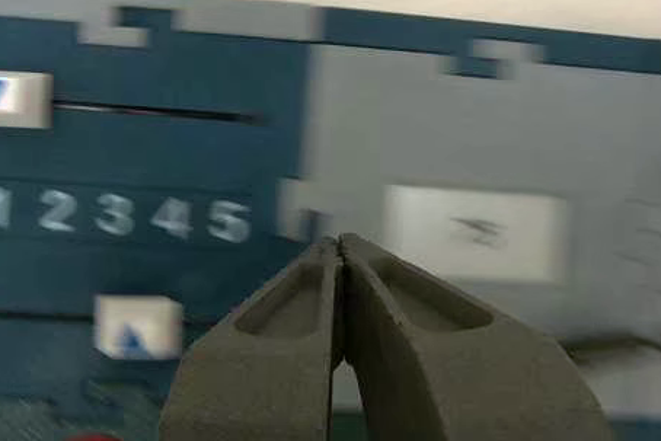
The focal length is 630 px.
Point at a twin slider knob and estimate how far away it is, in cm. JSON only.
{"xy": [139, 328], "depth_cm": 15.6}
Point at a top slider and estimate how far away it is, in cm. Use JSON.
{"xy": [5, 96], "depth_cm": 15.3}
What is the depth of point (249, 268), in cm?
16.8
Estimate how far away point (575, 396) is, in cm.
7.2
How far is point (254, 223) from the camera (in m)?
0.17
